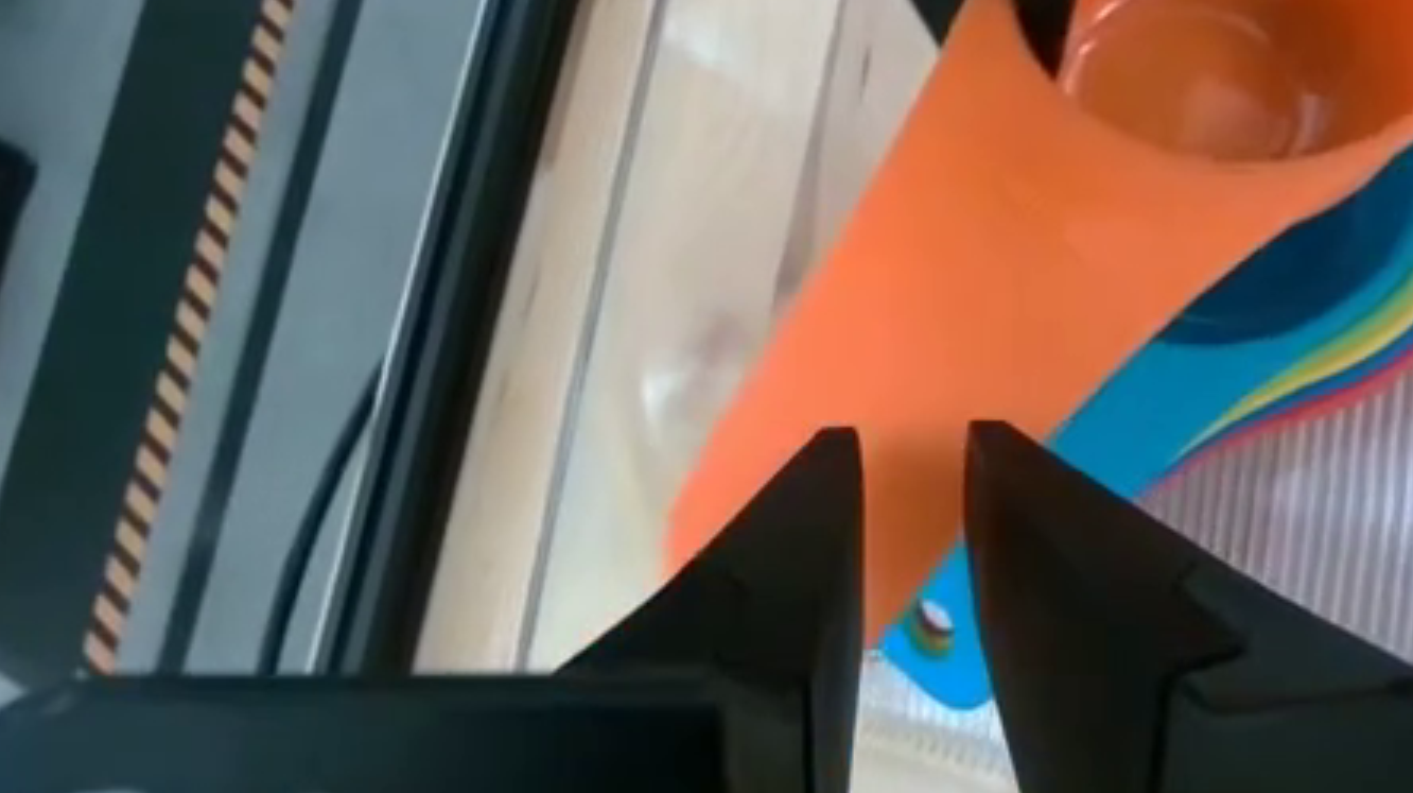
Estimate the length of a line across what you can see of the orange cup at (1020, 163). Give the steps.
True size ≈ 4.2 cm
Opposite edges: (936, 71), (1166, 323)
Apparent size = sqrt((1166 - 936)^2 + (323 - 71)^2) = 341 px
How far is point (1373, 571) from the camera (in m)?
0.20
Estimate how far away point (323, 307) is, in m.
1.69
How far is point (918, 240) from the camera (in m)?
0.13
